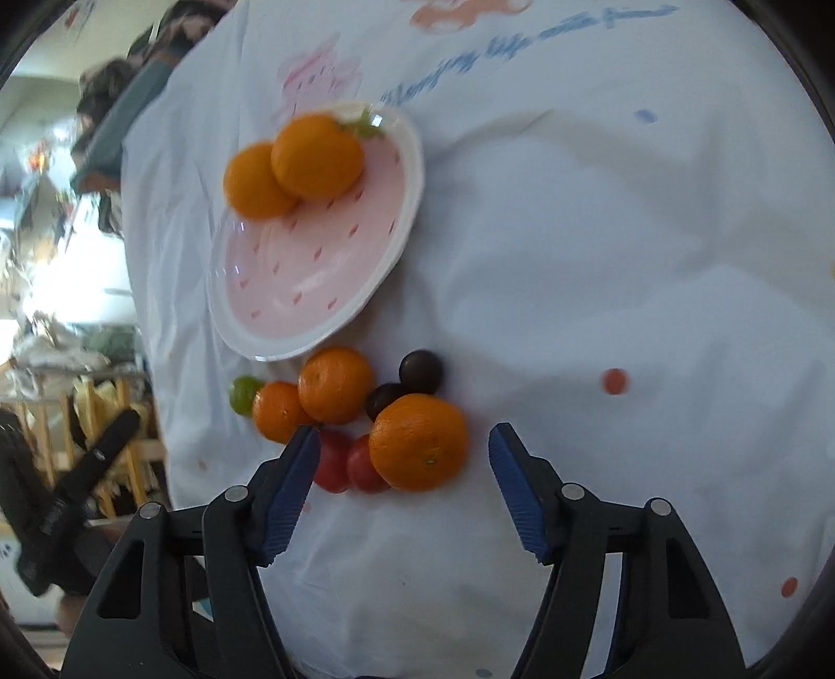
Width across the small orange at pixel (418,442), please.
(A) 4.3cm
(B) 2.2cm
A
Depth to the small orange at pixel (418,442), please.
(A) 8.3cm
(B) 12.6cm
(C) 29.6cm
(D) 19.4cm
B
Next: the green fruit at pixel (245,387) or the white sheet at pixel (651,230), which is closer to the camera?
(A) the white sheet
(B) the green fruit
A
